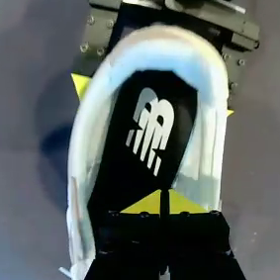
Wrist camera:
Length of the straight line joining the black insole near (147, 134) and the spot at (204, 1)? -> Straight-line distance, the black insole near (147, 134) to the spot at (204, 1): 0.101 m.
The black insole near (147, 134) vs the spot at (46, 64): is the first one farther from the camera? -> nope
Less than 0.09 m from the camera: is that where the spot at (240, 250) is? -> nope
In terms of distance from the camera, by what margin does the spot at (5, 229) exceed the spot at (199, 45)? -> How much farther the spot at (5, 229) is than the spot at (199, 45) from the camera: 0.138 m.
